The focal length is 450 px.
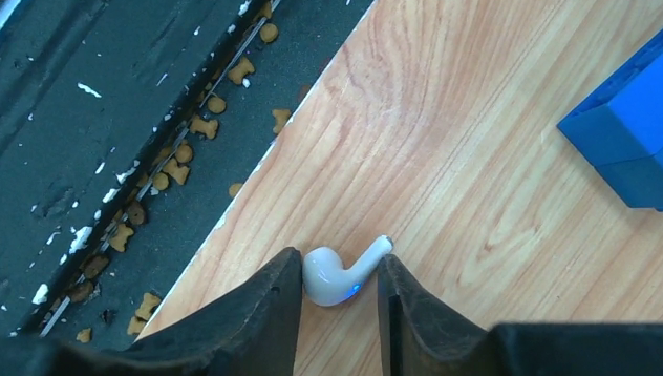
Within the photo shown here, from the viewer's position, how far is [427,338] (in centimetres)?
7.6

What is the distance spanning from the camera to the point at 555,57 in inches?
6.01

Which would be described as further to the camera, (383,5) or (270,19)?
(270,19)

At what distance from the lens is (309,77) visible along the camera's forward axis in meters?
0.18

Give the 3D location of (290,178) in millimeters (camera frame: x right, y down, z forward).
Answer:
(-14, -3, 155)

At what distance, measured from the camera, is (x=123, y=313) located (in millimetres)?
177

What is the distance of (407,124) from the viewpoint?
154 mm

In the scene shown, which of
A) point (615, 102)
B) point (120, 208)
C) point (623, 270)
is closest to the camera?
point (615, 102)

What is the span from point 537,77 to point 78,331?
19.5cm

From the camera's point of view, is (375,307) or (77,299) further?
(77,299)

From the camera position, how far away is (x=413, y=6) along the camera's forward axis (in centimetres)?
15.6

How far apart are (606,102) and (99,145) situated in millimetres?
161

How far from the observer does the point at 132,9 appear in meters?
0.16

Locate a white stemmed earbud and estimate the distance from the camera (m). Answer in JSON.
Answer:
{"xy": [336, 272], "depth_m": 0.147}

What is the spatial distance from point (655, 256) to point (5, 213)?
22.4cm

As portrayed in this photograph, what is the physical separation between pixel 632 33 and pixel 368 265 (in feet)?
0.40

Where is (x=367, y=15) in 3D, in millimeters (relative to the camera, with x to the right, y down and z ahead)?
(13, -59, 157)

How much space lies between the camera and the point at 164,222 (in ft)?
0.58
